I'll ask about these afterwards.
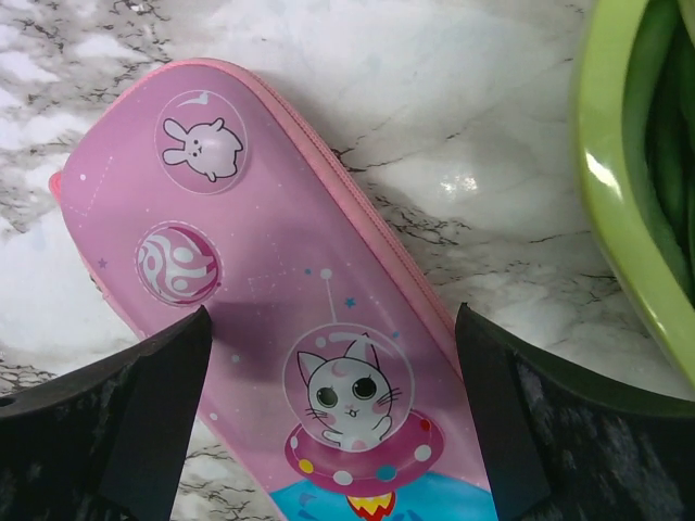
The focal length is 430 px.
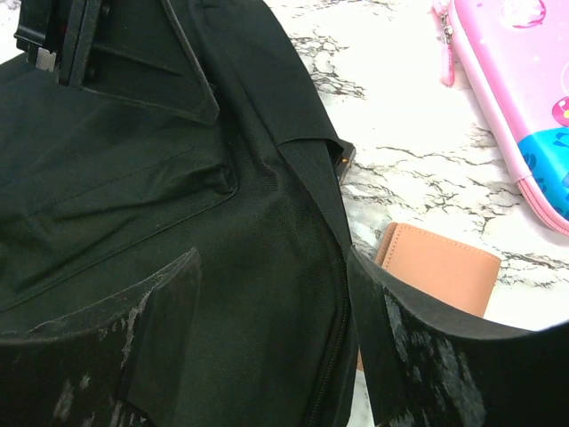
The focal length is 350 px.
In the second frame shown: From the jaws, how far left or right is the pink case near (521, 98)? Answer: For the pink case near (521, 98): 16.5 centimeters to the right.
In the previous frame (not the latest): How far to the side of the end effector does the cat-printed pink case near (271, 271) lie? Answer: 2.0 centimeters to the left or so.
